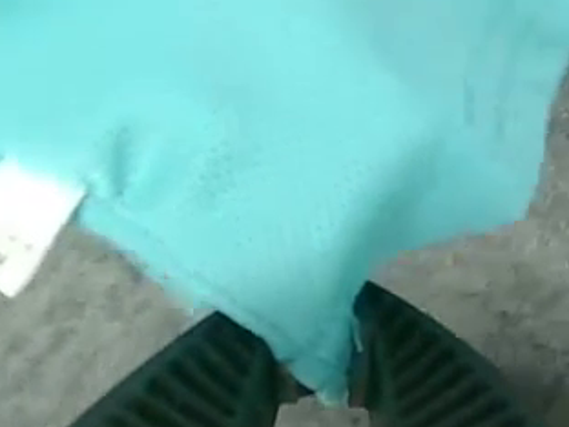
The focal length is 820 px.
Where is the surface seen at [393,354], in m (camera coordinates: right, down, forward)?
(0.015, 0.020, 0.114)

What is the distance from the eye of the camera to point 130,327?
224 mm

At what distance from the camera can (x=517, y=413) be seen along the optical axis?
9.8 cm

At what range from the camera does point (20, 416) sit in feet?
0.758

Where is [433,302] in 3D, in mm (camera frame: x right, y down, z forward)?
(41, 24, 224)

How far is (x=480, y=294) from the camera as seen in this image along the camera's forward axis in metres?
0.223

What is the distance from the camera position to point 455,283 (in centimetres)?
22.1

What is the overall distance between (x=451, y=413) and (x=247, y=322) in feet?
0.125

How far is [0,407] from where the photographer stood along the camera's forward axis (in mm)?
229

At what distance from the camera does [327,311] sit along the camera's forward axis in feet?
0.430

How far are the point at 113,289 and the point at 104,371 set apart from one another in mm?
24

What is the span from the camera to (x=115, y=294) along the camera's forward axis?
220mm

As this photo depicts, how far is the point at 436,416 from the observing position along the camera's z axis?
0.330 feet

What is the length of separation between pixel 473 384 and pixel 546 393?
145 millimetres

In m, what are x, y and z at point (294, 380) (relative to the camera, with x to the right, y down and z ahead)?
(0.002, 0.025, 0.124)

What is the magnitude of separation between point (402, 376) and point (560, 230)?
0.122 metres

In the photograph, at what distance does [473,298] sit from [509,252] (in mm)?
17
